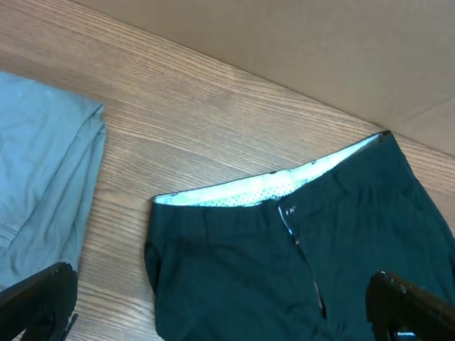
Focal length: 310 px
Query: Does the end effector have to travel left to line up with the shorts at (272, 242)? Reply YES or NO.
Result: NO
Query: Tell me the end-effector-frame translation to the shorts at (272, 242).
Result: right 70 millimetres / down 215 millimetres / forward 282 millimetres
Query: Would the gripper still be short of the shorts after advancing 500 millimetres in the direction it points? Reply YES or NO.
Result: NO
